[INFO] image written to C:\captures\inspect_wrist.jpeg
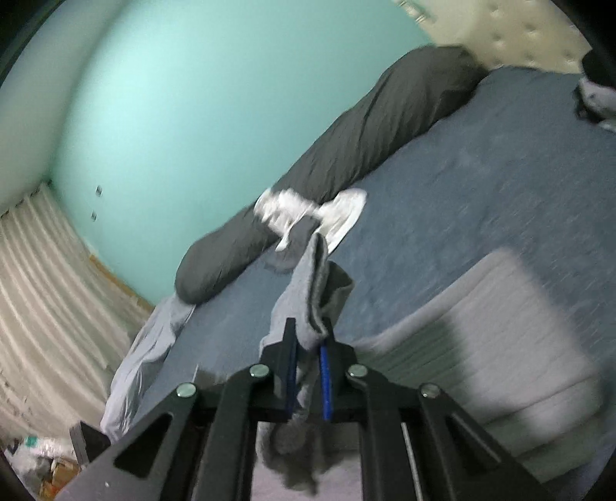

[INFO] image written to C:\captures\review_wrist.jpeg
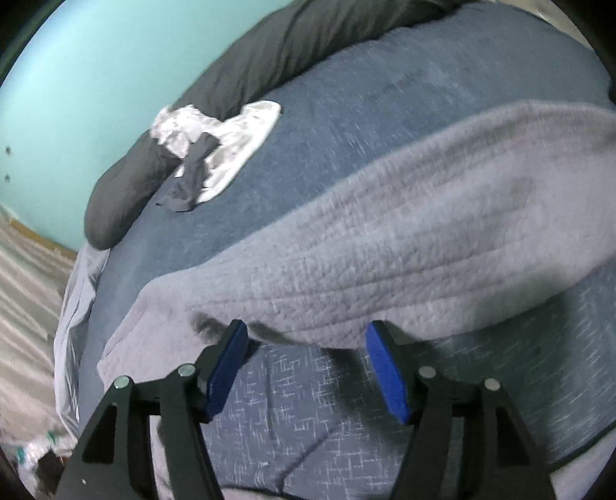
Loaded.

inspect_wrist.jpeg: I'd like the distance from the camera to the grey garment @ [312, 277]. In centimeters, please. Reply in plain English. Estimated at 11.7 cm.
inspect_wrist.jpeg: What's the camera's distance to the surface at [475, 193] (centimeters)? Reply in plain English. 30.9 cm, roughly.
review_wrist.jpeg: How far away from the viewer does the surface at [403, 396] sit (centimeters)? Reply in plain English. The camera is 6.5 cm from the surface at [403, 396].
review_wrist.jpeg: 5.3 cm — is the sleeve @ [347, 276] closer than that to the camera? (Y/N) N
